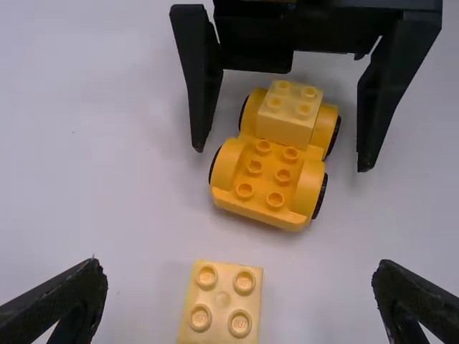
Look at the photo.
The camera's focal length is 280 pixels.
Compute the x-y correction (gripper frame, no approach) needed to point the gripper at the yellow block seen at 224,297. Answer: 0.5 cm to the left, 2.5 cm down
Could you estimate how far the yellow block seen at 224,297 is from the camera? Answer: 11.7 cm
